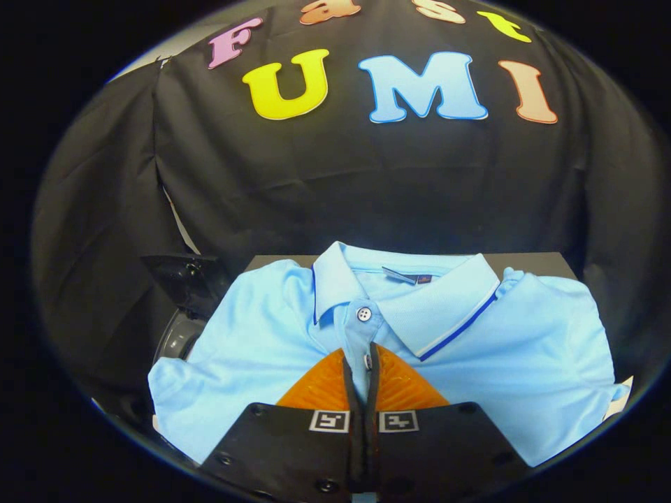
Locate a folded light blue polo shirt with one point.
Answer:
(528, 349)

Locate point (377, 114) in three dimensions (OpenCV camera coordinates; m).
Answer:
(0.111, -0.485, 0.577)

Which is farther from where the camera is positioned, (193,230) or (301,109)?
(193,230)

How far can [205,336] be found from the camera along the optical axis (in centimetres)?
19.0

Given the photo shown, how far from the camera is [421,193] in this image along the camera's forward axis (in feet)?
2.282

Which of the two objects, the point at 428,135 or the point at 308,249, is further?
the point at 308,249

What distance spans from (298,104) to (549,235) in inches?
41.47

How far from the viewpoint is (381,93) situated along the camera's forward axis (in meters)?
0.524

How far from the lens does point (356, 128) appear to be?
62.6 cm

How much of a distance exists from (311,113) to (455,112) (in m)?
0.452

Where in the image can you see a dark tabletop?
(542, 264)

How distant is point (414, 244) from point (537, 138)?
0.652 metres

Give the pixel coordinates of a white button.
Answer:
(364, 314)

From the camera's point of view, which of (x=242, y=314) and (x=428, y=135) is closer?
(x=242, y=314)

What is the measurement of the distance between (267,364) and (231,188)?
0.842 meters

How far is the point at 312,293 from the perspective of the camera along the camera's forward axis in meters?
0.207

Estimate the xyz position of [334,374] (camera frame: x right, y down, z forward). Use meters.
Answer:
(-0.003, 0.072, 0.102)

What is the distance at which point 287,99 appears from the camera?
602mm

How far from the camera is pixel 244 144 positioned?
0.712m

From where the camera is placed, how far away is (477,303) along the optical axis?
15.2cm
